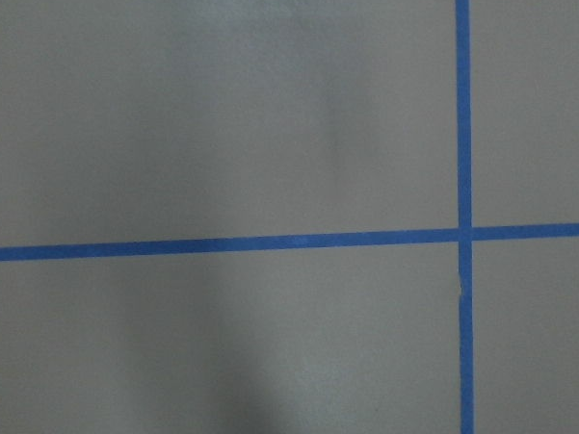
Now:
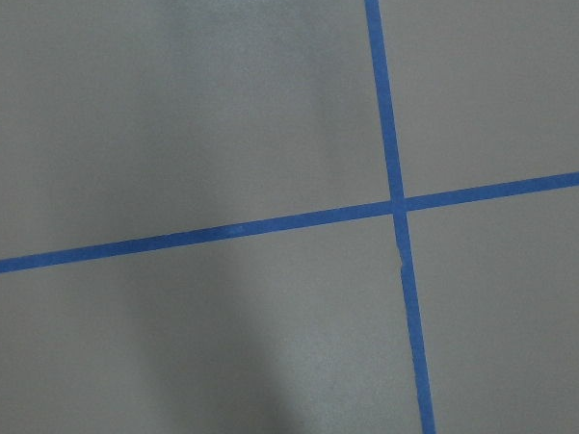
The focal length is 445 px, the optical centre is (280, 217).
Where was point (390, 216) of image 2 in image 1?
[455, 243]
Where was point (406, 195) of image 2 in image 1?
[474, 225]
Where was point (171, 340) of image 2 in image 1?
[222, 345]
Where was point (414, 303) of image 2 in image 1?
[469, 333]
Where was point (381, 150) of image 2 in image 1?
[455, 177]
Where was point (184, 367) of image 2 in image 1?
[231, 373]
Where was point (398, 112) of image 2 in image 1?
[475, 141]
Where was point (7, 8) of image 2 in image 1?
out of view
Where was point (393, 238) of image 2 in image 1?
[456, 265]
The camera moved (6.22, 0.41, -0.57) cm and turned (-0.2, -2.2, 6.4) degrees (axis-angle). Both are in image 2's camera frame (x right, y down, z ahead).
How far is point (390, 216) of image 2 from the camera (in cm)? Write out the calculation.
Match in image 1: (455, 243)
Lens distortion: small
Without the rotation = (455, 243) rotated by (0.2, 2.2, -6.4) degrees = (477, 221)
Disparity in x = 477 - 390 = 87 px
Pixels from centre = 477 - 280 = 197 px
Depth = (focal length * move right - pixels from centre * move ahead) / disparity = (445 * 6.22 - 197 * (-0.57)) / 87 = (2767.9 - (-112.29)) / 87 = 2880.19 / 87 = 33.1 cm
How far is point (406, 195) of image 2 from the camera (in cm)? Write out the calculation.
Match in image 1: (474, 225)
Lens distortion: small
Without the rotation = (474, 225) rotated by (0.2, 2.2, -6.4) degrees = (494, 201)
Disparity in x = 494 - 406 = 88 px
Pixels from centre = 494 - 280 = 214 px
Depth = (focal length * move right - pixels from centre * move ahead) / disparity = (445 * 6.22 - 214 * (-0.57)) / 88 = (2767.9 - (-121.98)) / 88 = 2889.88 / 88 = 32.8 cm
